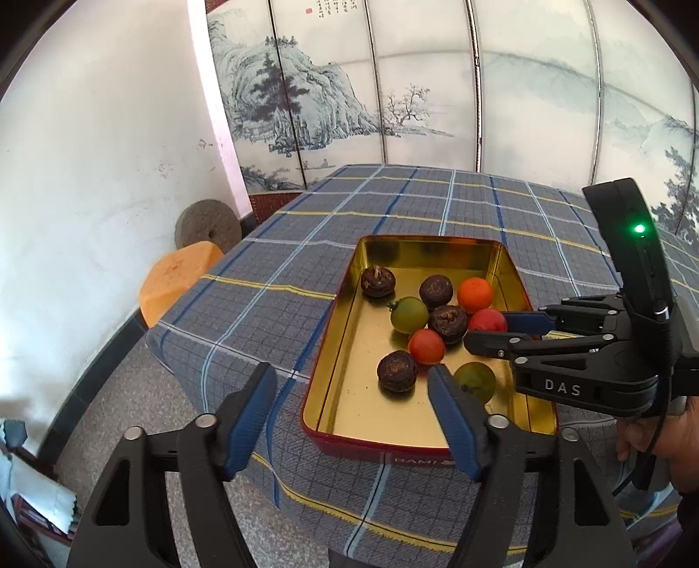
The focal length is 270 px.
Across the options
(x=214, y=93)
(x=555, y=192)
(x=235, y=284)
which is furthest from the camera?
(x=214, y=93)

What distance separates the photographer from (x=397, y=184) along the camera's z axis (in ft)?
1.913

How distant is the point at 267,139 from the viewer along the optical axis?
1.333 meters

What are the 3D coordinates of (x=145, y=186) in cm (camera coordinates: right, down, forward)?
(-111.3, -59.2, 105.3)

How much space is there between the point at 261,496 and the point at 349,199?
2.832 ft

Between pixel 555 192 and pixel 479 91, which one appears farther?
pixel 479 91

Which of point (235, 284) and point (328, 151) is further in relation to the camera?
point (328, 151)

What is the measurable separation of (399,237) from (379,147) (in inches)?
42.33

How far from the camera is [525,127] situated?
0.677 metres

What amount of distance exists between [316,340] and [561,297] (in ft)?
0.986

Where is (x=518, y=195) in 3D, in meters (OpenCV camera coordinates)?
(0.383, -0.231, 0.498)

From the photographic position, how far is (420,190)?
53.7cm

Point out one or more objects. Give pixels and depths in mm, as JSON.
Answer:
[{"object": "plaid tablecloth", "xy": [280, 279], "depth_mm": 352}, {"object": "dark round fruit", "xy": [448, 323], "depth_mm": 232}]

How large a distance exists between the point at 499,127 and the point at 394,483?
42.05 inches

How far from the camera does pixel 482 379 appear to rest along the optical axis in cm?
17.6

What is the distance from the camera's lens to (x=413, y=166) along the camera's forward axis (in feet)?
2.265

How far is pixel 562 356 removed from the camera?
10.3 cm

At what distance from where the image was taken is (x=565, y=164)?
0.681m
